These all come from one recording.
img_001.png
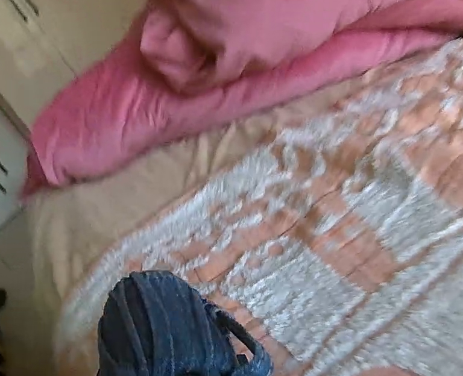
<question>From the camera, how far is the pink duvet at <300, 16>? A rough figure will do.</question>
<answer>39 centimetres</answer>
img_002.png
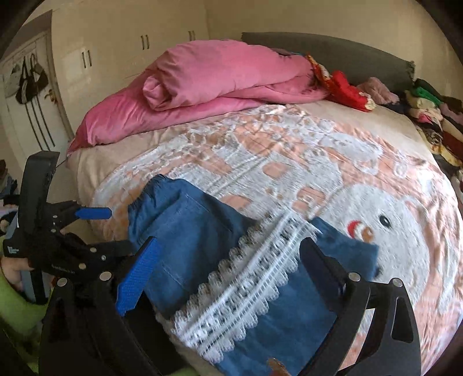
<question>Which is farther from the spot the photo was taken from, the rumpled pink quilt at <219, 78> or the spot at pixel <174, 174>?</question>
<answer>The rumpled pink quilt at <219, 78></answer>
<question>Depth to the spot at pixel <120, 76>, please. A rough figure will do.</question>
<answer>152 centimetres</answer>
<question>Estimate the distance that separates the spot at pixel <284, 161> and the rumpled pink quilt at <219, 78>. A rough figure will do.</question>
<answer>33 centimetres</answer>
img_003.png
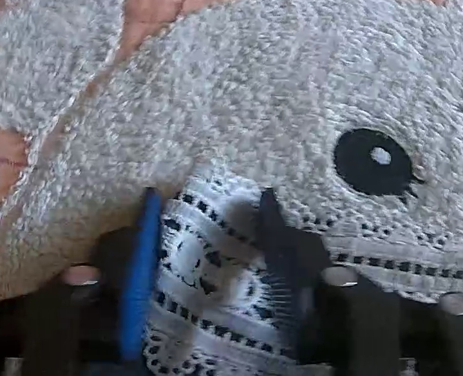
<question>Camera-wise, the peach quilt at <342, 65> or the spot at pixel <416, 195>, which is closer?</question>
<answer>The spot at pixel <416, 195></answer>
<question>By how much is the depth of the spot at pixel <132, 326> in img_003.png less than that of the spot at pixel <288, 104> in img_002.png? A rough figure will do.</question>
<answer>64 centimetres</answer>
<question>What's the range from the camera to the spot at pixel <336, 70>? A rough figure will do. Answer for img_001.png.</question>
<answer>52 centimetres</answer>
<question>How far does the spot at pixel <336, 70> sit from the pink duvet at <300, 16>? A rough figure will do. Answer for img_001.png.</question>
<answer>15 centimetres</answer>
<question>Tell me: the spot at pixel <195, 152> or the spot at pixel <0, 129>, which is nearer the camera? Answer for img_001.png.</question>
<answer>The spot at pixel <195, 152></answer>
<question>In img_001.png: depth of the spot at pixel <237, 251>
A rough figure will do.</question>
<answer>31 centimetres</answer>
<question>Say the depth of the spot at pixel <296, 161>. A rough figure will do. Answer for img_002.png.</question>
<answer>36 centimetres</answer>
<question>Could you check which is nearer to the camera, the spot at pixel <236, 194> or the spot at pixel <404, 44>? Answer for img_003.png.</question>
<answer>The spot at pixel <236, 194></answer>
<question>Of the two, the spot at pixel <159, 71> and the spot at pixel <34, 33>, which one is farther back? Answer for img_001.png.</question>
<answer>The spot at pixel <34, 33></answer>
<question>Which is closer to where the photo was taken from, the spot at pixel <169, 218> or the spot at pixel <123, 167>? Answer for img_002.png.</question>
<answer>The spot at pixel <169, 218></answer>
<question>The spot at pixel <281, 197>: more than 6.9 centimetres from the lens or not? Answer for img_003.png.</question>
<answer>Yes</answer>
